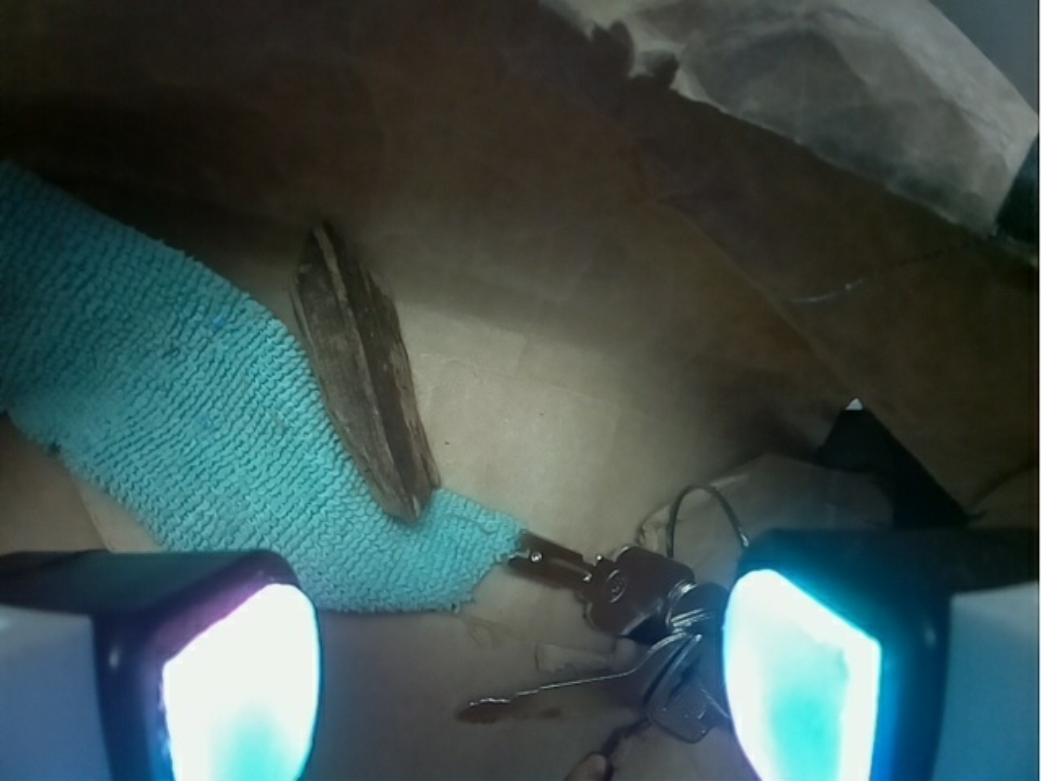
**Question:** To line the silver keys at (643, 627) up horizontally with the dark brown feather at (366, 376) in the image, which way should it not slide, left or right?
**Answer:** right

**Question:** In image pixel coordinates, with x growing rightward, does the dark brown feather at (366, 376) have a larger x value than the silver keys at (643, 627)?
**Answer:** no

